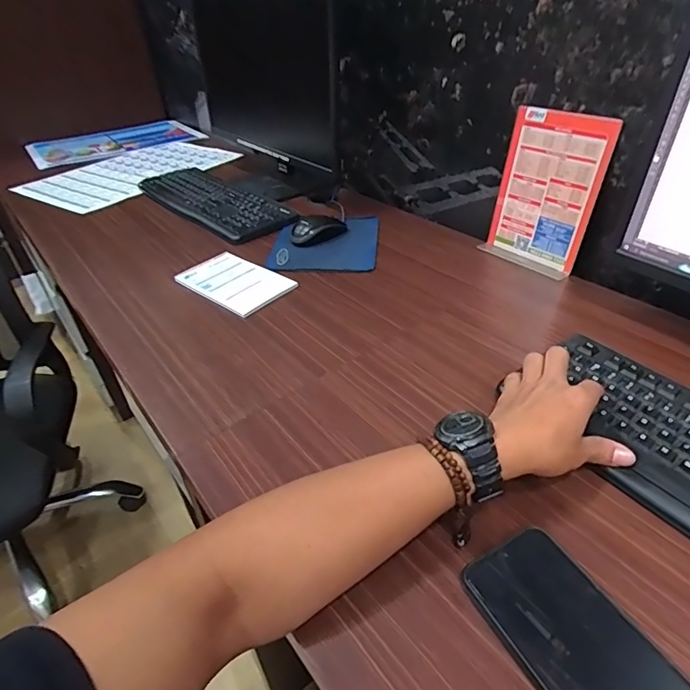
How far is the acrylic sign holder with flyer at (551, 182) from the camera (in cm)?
68.4
